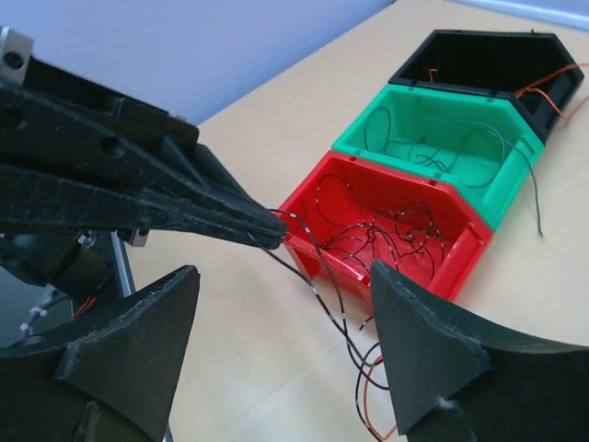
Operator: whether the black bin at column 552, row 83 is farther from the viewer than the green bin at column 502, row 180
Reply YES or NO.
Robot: YES.
